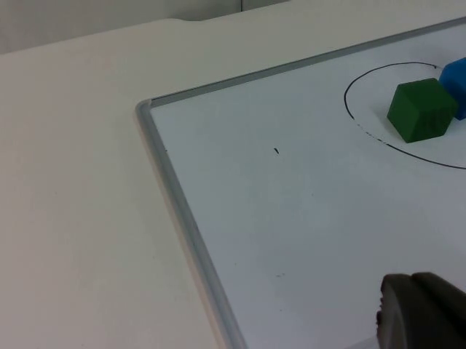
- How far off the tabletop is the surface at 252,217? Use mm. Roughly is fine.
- It's 0 mm up.
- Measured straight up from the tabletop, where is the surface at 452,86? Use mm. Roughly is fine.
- It's 43 mm up.
